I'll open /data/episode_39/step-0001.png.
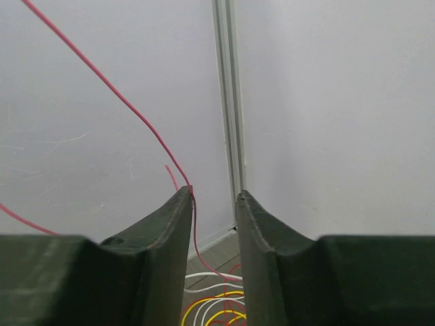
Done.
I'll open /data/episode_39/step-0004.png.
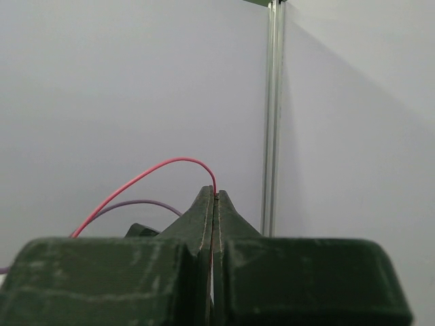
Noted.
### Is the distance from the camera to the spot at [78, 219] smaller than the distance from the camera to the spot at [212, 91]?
yes

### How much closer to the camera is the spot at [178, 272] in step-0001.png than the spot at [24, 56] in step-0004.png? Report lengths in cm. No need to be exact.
39

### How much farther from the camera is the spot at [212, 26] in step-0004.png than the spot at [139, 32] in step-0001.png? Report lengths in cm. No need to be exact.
20

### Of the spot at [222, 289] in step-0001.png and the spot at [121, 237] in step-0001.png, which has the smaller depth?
spot at [121, 237] in step-0001.png

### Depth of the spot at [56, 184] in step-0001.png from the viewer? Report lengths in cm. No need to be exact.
44

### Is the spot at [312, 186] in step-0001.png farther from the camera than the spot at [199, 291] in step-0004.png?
yes

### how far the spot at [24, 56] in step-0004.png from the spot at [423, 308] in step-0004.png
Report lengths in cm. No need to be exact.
80

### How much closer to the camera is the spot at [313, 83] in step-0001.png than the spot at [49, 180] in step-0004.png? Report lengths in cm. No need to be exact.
12

